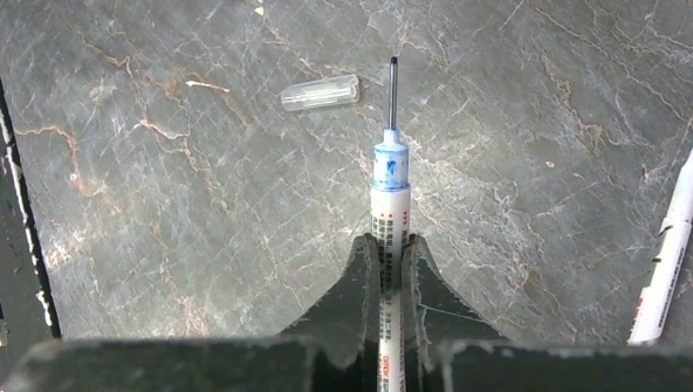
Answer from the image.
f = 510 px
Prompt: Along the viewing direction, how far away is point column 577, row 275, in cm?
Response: Roughly 19.7 centimeters

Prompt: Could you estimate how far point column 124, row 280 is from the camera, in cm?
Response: Roughly 31.2 centimeters

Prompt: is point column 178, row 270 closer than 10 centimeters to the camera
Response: No

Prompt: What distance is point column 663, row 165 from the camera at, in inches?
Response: Roughly 7.4 inches

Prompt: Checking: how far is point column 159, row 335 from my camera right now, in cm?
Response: Roughly 29.4 centimeters

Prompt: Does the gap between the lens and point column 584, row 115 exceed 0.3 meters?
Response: No

